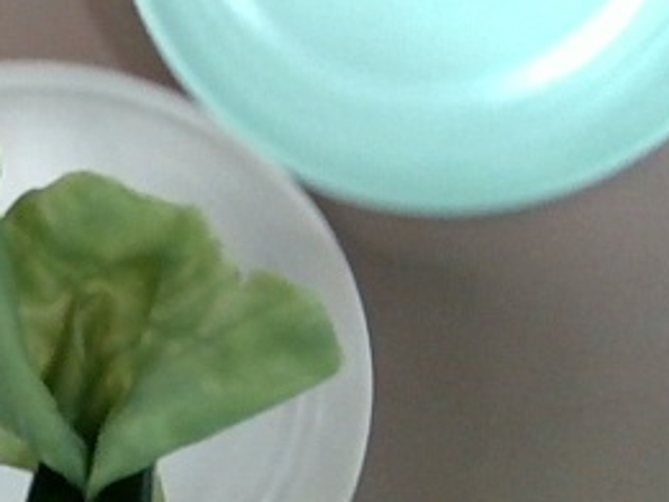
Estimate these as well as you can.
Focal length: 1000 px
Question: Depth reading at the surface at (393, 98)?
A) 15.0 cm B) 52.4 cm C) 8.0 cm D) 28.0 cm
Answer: D

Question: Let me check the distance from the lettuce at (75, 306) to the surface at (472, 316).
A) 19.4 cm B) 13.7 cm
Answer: A

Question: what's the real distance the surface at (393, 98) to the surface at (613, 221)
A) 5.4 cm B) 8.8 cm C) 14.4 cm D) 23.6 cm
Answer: B

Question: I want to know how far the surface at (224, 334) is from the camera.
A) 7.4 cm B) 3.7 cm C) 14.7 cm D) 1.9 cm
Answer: C

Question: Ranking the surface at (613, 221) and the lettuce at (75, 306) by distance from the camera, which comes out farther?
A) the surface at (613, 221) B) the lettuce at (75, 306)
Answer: A

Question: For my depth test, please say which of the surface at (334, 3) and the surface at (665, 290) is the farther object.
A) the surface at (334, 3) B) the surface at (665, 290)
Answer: B

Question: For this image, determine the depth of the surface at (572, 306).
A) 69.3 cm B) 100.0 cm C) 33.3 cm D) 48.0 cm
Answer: C

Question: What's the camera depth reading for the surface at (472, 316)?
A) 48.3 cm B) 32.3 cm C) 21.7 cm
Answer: B

